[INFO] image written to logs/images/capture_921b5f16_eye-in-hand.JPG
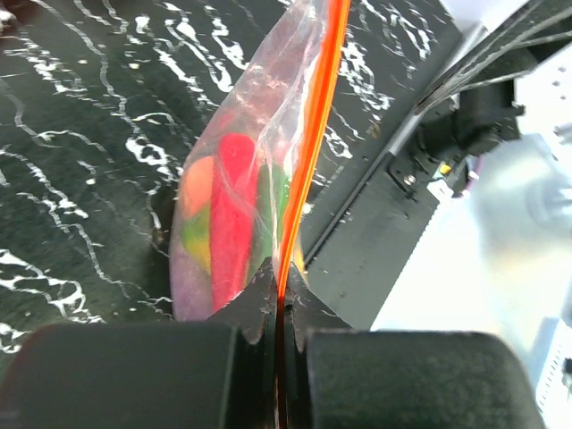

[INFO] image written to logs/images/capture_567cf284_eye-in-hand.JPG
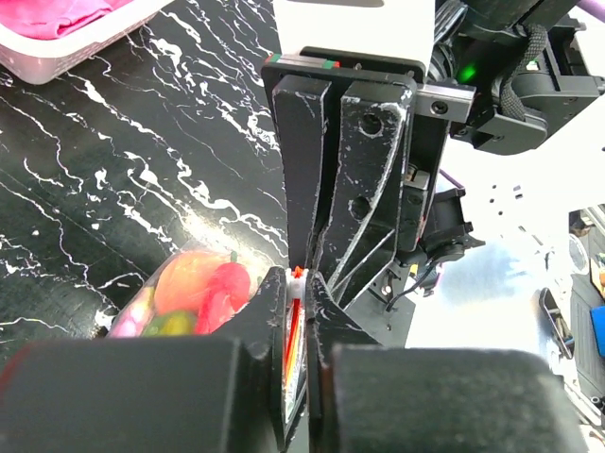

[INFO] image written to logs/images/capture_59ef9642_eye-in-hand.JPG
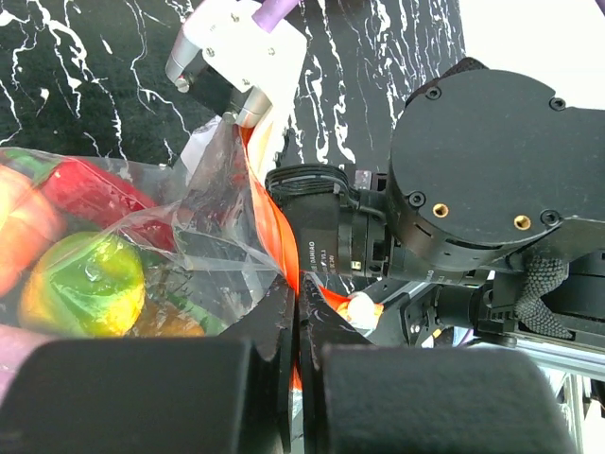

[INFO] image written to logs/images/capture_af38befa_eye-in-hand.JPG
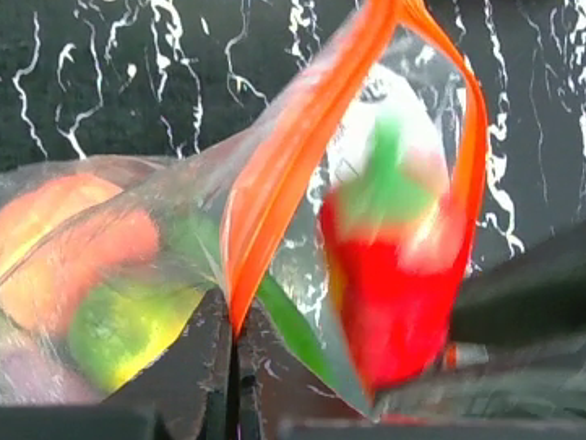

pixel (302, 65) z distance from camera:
17.2 inches
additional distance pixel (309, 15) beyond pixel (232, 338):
13.0 inches
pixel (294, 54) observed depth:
17.1 inches
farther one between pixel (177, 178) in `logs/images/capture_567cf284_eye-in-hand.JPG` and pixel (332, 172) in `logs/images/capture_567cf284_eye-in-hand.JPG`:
Pixel (177, 178) in `logs/images/capture_567cf284_eye-in-hand.JPG`
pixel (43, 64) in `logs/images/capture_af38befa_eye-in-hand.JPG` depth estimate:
13.6 inches
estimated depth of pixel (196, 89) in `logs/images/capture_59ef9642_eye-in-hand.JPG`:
5.7 inches
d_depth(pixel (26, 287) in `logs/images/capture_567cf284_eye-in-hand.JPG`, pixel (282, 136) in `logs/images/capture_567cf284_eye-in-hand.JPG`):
6.8 inches
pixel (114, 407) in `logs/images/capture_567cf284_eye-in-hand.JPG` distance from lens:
1.2 inches
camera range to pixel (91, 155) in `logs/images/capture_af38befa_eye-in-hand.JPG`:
14.0 inches
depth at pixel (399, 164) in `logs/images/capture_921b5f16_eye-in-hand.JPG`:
19.9 inches
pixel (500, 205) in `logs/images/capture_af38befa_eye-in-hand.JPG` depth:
20.4 inches
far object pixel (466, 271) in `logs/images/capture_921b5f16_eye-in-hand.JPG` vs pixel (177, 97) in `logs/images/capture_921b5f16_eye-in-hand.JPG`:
Pixel (466, 271) in `logs/images/capture_921b5f16_eye-in-hand.JPG`
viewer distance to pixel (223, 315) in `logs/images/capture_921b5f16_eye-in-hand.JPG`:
3.3 inches
